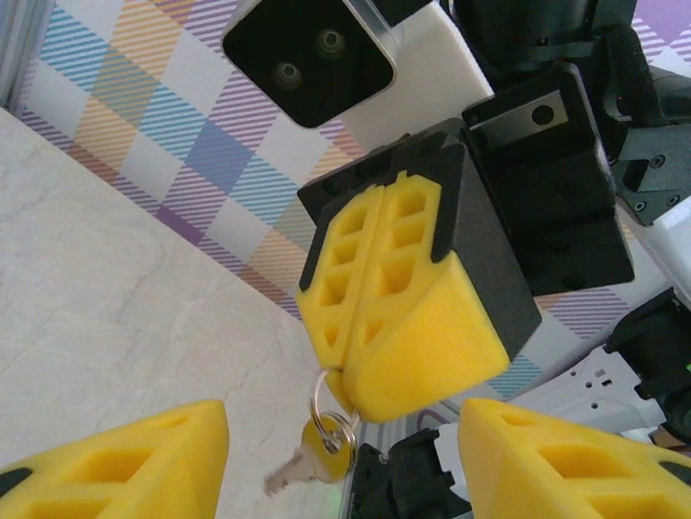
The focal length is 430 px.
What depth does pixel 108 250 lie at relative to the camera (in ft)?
1.842

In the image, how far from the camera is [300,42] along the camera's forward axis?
12.2 cm

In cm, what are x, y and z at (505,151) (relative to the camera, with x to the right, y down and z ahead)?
(5.2, -3.4, 13.2)

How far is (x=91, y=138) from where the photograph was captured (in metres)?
0.700

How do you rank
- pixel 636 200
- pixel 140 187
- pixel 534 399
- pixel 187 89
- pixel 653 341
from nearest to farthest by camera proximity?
1. pixel 636 200
2. pixel 653 341
3. pixel 534 399
4. pixel 187 89
5. pixel 140 187

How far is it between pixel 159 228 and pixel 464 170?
2.070ft

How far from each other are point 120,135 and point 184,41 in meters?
0.191

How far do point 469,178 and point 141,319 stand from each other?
501 mm

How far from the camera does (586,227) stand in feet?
0.420

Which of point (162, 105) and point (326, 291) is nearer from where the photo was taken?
point (326, 291)

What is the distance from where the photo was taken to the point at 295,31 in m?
0.120

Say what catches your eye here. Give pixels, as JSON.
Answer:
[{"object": "key", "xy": [320, 447]}]

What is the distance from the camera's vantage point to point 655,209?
0.644 ft

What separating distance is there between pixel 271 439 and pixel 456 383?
0.463 meters

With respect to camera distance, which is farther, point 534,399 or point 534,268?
point 534,399

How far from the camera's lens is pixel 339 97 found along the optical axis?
0.134 meters

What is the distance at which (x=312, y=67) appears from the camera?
127 mm

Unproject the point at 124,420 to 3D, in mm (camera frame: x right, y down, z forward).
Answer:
(-214, 158, 419)
